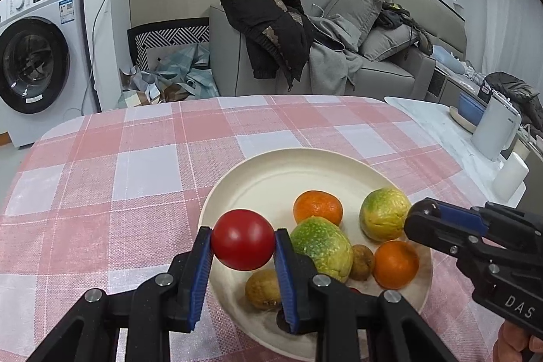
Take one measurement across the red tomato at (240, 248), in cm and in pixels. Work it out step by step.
Actual size ≈ 2.9 cm
Edge pixels: (233, 269), (253, 211)
Apparent size = √((253 − 233)² + (269 − 211)²) = 61 px
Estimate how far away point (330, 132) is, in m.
0.31
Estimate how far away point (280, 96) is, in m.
0.38
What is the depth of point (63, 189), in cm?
20.4
